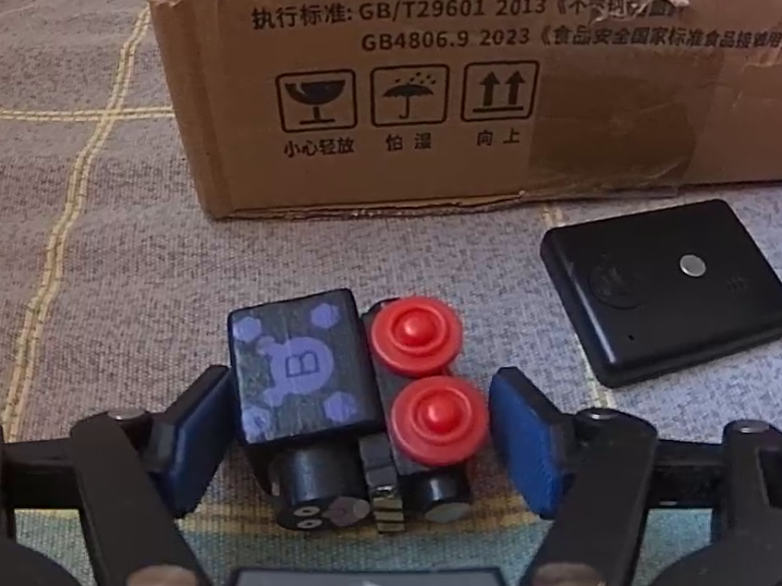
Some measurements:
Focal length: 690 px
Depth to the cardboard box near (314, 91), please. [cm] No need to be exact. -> 18 cm
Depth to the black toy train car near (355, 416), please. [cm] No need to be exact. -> 13 cm
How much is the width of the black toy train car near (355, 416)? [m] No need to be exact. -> 0.05 m
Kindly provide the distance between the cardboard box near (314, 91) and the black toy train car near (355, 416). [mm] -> 86 mm
